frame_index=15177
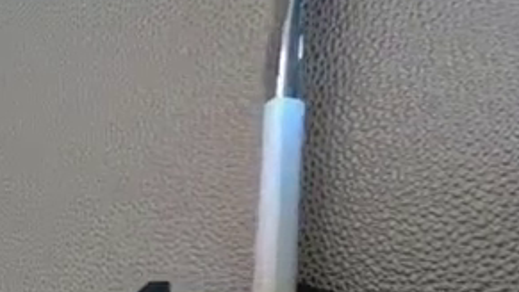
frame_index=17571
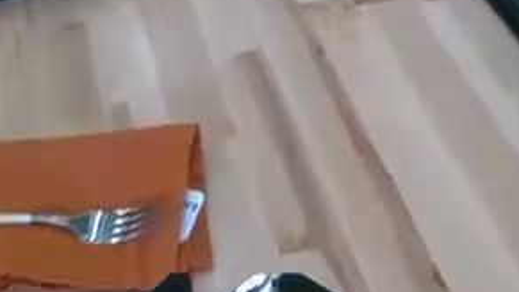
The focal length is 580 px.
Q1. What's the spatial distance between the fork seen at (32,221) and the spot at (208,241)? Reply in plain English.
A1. In the real scene, the fork seen at (32,221) and the spot at (208,241) are separated by 0.114 m, point to point.

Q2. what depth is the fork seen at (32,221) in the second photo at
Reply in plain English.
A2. From the look of it, the fork seen at (32,221) in the second photo is 0.359 m from the camera.

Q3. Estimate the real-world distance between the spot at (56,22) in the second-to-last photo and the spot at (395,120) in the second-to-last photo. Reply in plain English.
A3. As the crow flies, the spot at (56,22) in the second-to-last photo to the spot at (395,120) in the second-to-last photo is 0.092 m.

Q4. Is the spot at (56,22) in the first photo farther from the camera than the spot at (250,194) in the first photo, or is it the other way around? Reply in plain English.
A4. Of the spot at (56,22) in the first photo and the spot at (250,194) in the first photo, the one farther from the camera is the spot at (56,22) in the first photo.

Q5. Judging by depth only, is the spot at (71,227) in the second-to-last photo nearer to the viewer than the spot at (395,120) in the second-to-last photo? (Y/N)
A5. N.

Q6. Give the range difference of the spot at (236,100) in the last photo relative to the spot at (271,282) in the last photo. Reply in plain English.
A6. The spot at (236,100) in the last photo sits deeper in the scene than the spot at (271,282) in the last photo, by 0.097 m.

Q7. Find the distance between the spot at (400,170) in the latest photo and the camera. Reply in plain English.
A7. The range from the camera to the spot at (400,170) in the latest photo is 0.405 m.

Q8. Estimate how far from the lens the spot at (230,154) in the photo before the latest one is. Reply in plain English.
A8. The camera sees the spot at (230,154) in the photo before the latest one at a depth of 0.121 m.

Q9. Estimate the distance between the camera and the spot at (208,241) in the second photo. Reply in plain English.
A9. From where the picture was taken, the spot at (208,241) in the second photo is about 0.364 m away.

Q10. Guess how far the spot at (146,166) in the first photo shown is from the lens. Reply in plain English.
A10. In camera coordinates, the spot at (146,166) in the first photo shown has a depth of 0.131 m.

